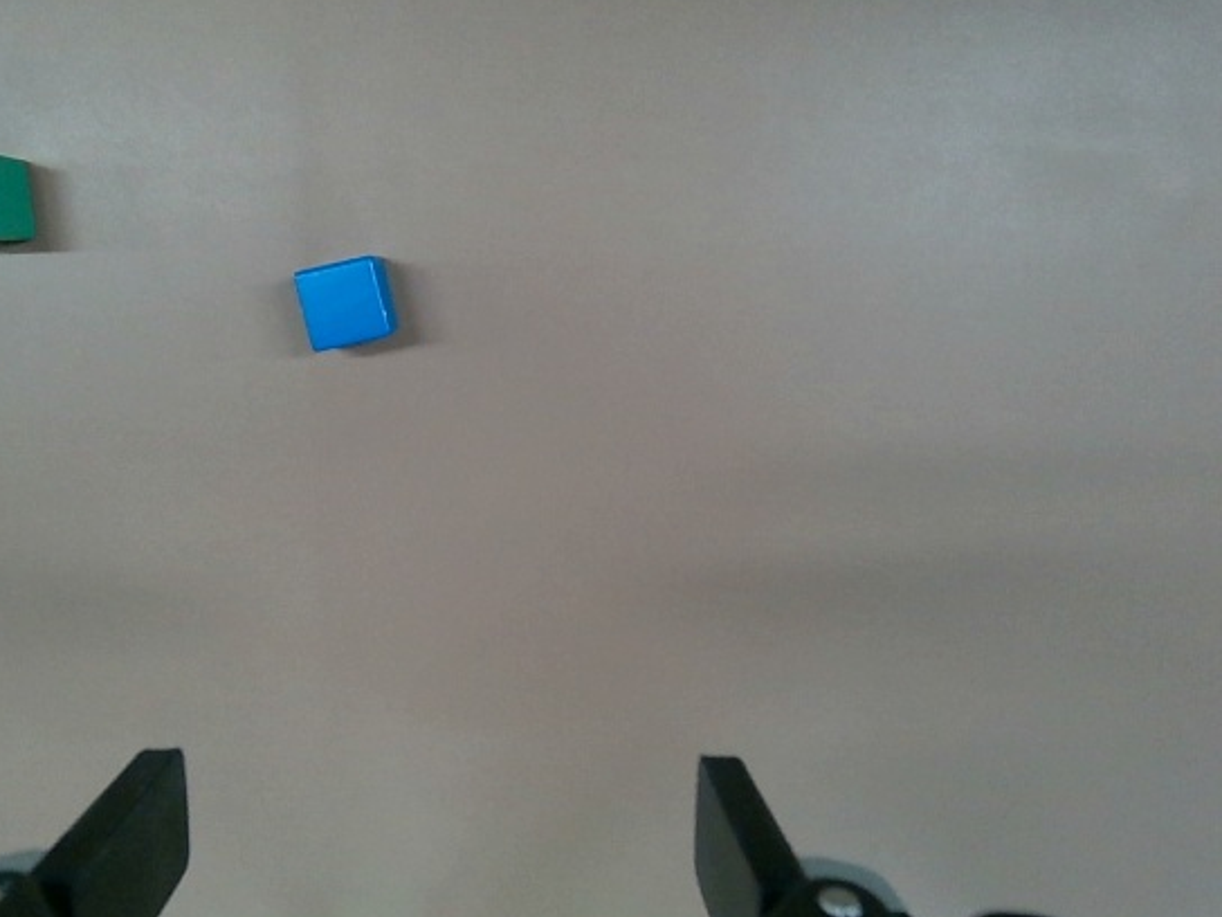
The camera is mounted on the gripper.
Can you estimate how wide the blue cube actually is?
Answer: Approx. 56 mm
